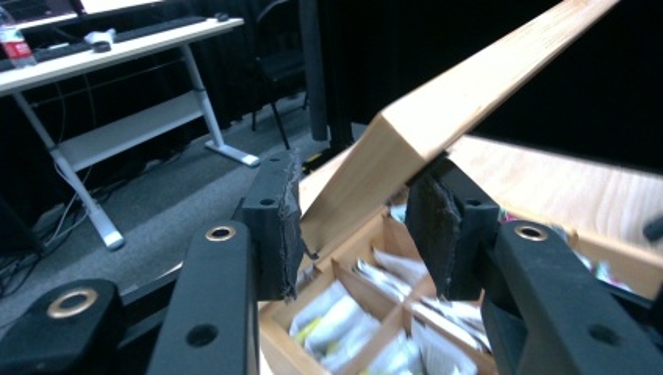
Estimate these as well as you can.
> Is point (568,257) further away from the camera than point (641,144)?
no
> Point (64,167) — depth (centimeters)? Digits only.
153.4
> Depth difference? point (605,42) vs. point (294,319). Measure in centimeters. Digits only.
18.2
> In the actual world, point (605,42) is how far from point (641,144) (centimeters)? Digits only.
14.4
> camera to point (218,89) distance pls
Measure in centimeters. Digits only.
214.1
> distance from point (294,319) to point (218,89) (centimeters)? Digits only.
212.3
